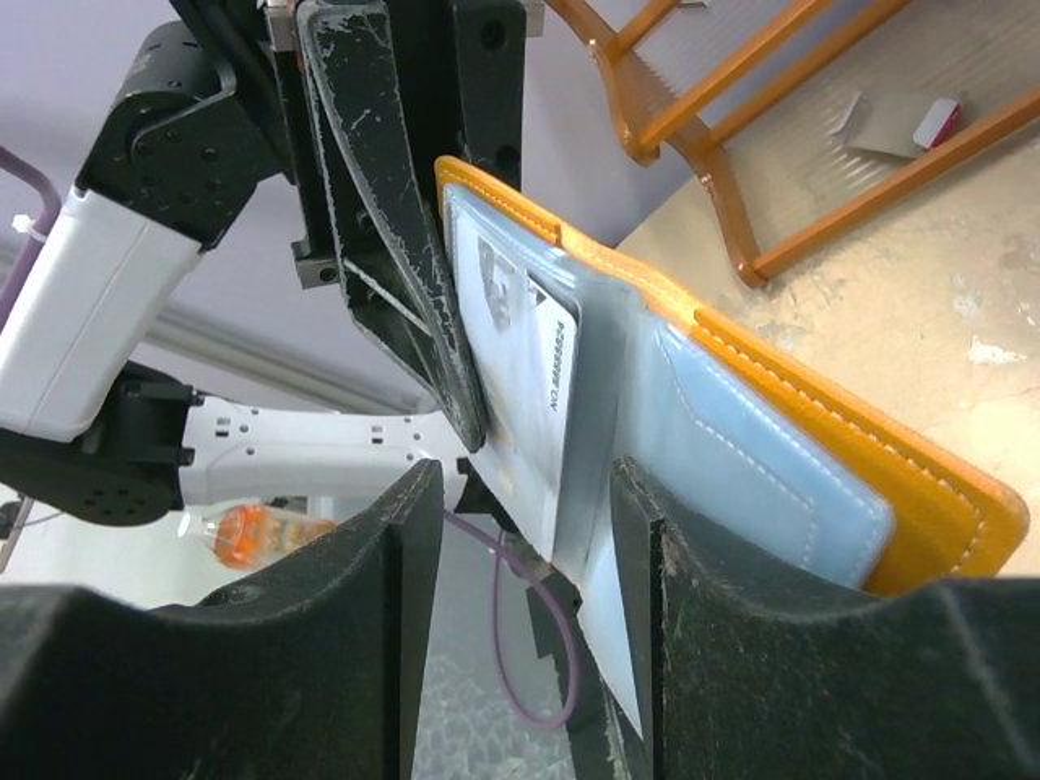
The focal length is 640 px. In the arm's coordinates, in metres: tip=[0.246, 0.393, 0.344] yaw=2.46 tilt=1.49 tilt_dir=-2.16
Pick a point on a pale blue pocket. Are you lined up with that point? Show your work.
Pale blue pocket: pixel (764, 441)
Spot straight below the gripper: (552, 477)
Error right in the image ≈ 0.061 m
Error up in the image ≈ -0.020 m, after correcting for the viewing angle (in raw pixels, the point is above the landing spot)
Image right, in the arm's axes = (cos(yaw), sin(yaw)) = (cos(2.46), sin(2.46)) = (-0.777, 0.630)
Image up, in the arm's axes = (-sin(yaw), cos(yaw)) = (-0.630, -0.777)
Move = error right * image right + error up * image up = 0.061 * (-0.777, 0.630) + (-0.020) * (-0.630, -0.777) = (-0.035, 0.054) m
Goal = tip + move = (0.246, 0.393) + (-0.035, 0.054) = (0.211, 0.447) m
Distance to move = sqrt((-0.035)^2 + 0.054^2) = 0.064 m
Lined up (within 0.02 m)? 0.064 >= 0.02, so no
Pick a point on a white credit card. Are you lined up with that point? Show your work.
White credit card: pixel (524, 366)
Spot straight below the gripper: (552, 477)
Error right in the image ≈ 0.007 m, after correcting for the viewing angle (in raw pixels, the point is left of the landing spot)
Error up in the image ≈ 0.021 m
Image right, in the arm's axes = (cos(yaw), sin(yaw)) = (cos(2.46), sin(2.46)) = (-0.777, 0.630)
Image up, in the arm's axes = (-sin(yaw), cos(yaw)) = (-0.630, -0.777)
Move = error right * image right + error up * image up = 0.007 * (-0.777, 0.630) + 0.021 * (-0.630, -0.777) = (-0.019, -0.012) m
Goal = tip + move = (0.246, 0.393) + (-0.019, -0.012) = (0.227, 0.381) m
Distance to move = sqrt((-0.019)^2 + (-0.012)^2) = 0.022 m
Lined up (within 0.02 m)? 0.022 >= 0.02, so no
